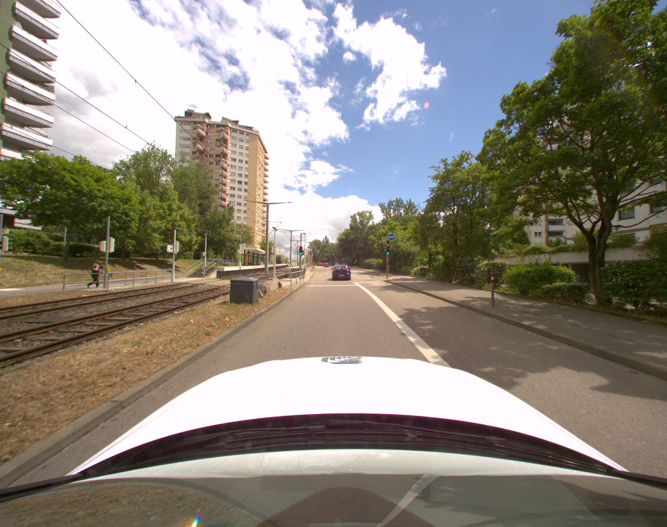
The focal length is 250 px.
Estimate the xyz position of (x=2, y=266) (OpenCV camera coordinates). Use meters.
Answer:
(-21.77, 0.28, 16.20)

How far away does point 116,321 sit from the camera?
7115 mm

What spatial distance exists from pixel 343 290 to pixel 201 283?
10527 millimetres

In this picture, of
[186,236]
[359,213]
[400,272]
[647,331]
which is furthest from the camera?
[359,213]

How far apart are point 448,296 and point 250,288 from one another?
773 cm

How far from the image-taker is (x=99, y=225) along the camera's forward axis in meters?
20.8

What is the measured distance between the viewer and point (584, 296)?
793cm

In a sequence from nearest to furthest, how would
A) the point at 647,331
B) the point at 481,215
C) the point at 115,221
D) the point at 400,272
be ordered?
the point at 647,331, the point at 481,215, the point at 115,221, the point at 400,272

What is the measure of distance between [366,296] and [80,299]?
12.0 m

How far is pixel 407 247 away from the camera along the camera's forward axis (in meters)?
27.5

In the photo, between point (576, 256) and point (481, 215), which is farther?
point (576, 256)

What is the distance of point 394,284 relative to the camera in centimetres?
1718

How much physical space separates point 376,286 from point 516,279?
768cm

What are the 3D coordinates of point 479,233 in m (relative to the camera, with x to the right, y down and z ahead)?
(7.96, -1.61, 14.11)

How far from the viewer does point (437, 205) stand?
15.7 meters

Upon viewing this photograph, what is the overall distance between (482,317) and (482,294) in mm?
4478

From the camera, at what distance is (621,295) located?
6308 millimetres

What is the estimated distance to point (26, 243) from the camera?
23.2m

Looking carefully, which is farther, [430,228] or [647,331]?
[430,228]

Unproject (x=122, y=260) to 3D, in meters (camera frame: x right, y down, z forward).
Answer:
(-23.57, -0.17, 27.27)

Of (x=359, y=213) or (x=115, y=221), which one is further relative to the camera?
(x=359, y=213)

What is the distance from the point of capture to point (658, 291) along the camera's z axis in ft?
18.2

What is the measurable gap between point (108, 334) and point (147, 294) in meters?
8.20
